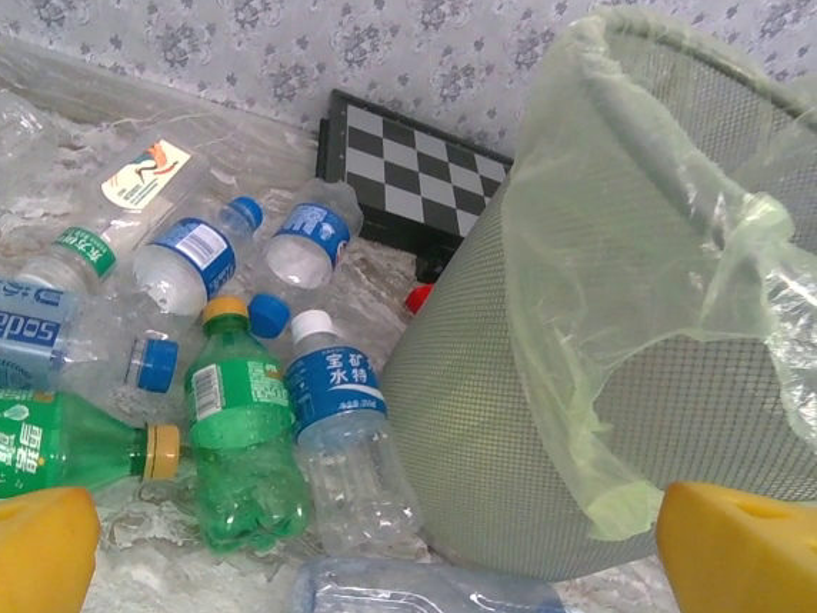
Would tapping the green bottle at x=239, y=442 from the left move it closer to the middle of the image?
=> yes
If you kept only the pixel columns with index below width / 2, would the green bottle at x=239, y=442 still be visible?
=> yes
